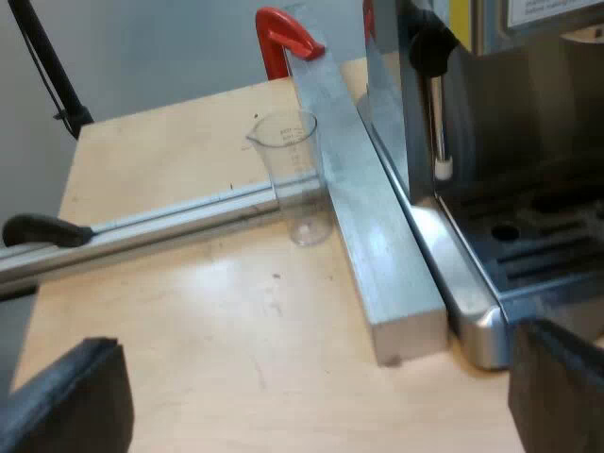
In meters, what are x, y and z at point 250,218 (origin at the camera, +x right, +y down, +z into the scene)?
(-0.056, -0.021, 0.542)

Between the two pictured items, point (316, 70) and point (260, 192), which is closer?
point (260, 192)

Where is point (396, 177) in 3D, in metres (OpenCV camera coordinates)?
(0.072, -0.052, 0.475)

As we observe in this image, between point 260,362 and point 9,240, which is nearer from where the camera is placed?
point 260,362

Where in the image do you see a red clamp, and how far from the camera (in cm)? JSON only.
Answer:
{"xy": [284, 38], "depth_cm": 68.3}

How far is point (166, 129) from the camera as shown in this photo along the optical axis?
71.0 cm

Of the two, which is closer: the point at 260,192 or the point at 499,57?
the point at 499,57

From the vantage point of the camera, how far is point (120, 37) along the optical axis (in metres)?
0.97

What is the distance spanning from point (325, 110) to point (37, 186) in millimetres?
759

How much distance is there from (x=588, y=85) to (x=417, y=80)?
13.0cm

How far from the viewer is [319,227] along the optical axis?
505 millimetres

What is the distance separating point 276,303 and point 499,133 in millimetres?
217

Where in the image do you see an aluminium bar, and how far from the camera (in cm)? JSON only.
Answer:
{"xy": [377, 235], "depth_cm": 43.4}

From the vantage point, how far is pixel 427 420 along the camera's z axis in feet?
1.23

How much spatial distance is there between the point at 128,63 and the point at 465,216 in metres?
0.77

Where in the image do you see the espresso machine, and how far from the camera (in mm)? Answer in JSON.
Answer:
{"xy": [491, 142], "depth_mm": 424}

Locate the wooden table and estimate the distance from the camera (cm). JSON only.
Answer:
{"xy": [189, 330], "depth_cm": 46.8}

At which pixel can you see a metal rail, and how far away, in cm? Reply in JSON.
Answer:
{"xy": [142, 226], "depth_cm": 53.5}

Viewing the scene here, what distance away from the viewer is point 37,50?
2.794 ft

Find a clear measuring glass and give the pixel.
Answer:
(297,179)

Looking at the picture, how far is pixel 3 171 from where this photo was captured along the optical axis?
1.08 meters

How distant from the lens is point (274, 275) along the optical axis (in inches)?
19.53

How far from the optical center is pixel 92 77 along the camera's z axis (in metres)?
0.99
